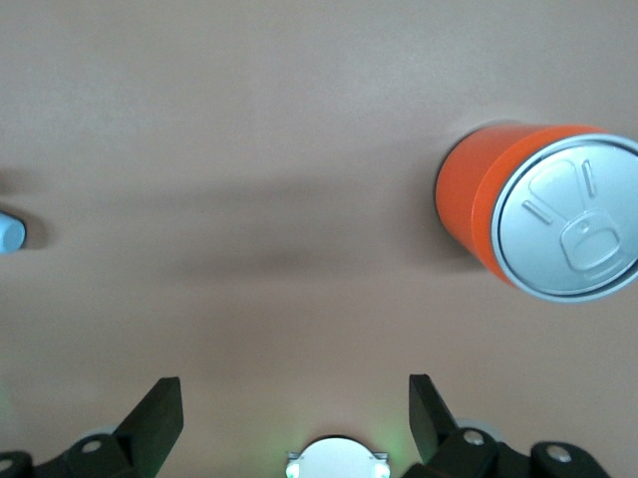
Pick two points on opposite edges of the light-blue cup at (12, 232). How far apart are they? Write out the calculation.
Real size ≈ 5.4 cm
Opposite edges: (12, 217), (12, 252)
Size in pixels = 252 - 217 = 35 px
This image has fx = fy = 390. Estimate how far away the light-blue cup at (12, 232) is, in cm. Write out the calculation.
Distance from the camera = focal length * real size / size in pixels = 390 * 5.4 / 35 = 60.2 cm
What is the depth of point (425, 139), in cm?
53.6
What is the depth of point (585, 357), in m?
0.617
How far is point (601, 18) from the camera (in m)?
0.481
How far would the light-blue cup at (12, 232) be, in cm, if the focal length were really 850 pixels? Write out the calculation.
Distance from the camera = focal length * real size / size in pixels = 850 * 5.4 / 35 = 131.1 cm
